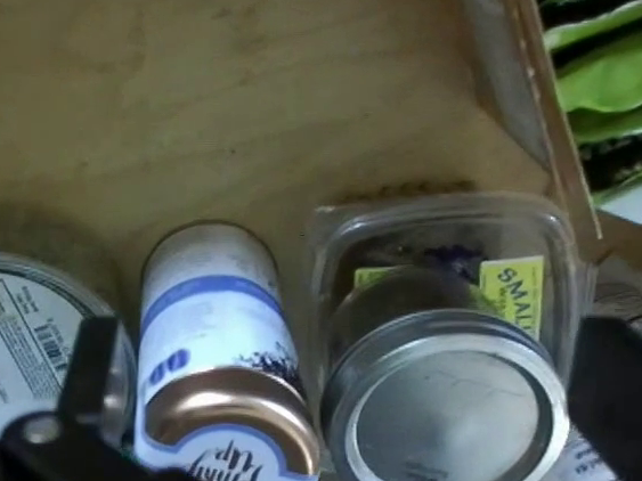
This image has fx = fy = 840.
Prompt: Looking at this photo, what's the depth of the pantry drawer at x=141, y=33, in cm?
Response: 35.5cm

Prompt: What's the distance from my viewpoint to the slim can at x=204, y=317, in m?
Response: 0.321m

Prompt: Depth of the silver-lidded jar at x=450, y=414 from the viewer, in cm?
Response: 31.2cm

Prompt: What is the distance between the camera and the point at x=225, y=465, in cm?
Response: 28.7cm

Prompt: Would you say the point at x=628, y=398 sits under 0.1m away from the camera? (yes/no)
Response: no

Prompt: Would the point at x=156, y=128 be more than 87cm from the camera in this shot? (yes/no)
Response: no

